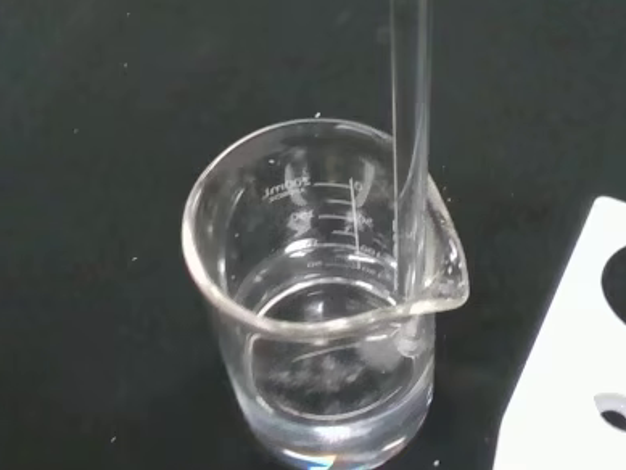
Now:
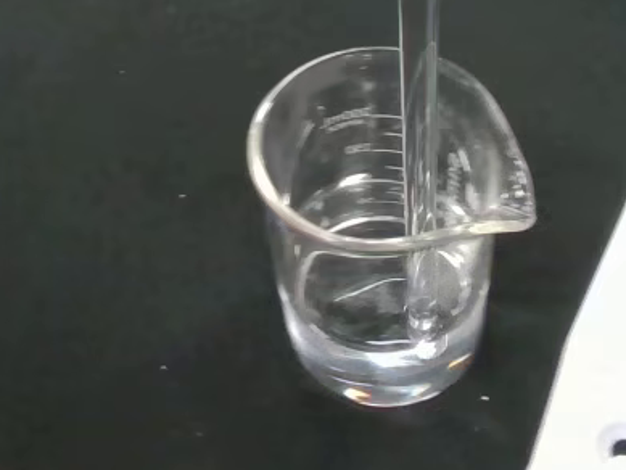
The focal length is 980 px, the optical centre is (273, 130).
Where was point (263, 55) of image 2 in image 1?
[216, 111]
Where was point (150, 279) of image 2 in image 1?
[102, 346]
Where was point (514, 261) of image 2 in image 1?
[462, 318]
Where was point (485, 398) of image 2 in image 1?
[436, 463]
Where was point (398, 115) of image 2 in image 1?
[339, 184]
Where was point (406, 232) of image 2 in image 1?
[356, 294]
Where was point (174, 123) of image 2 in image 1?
[128, 182]
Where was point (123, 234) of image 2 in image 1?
[75, 299]
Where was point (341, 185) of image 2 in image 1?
[286, 252]
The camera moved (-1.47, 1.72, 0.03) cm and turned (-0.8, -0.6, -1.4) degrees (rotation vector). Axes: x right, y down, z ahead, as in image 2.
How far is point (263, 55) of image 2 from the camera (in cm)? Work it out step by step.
In image 1: (216, 111)
Lens distortion: small
Corrected for the turn = (216, 111) rotated by (0.8, 0.6, 1.4) degrees = (227, 96)
Parallax in y = 96 − 55 = 41 px
Pixels from centre = 96 − 130 = -34 px
Depth = (focal length × move down − pixels from centre × move ahead) / parallax = (980 × 1.72 − (-34) × 0.03) / 41 = (1685.6 − (-1.02)) / 41 = 1686.62 / 41 = 41.1 cm
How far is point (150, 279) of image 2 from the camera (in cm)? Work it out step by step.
In image 1: (102, 346)
Lens distortion: small
Corrected for the turn = (102, 346) rotated by (0.8, 0.6, 1.4) degrees = (108, 327)
Parallax in y = 327 − 279 = 48 px
Pixels from centre = 327 − 130 = 197 px
Depth = (focal length × move down − pixels from centre × move ahead) / parallax = (980 × 1.72 − 197 × 0.03) / 48 = (1685.6 − 5.91) / 48 = 1679.69 / 48 = 35.0 cm
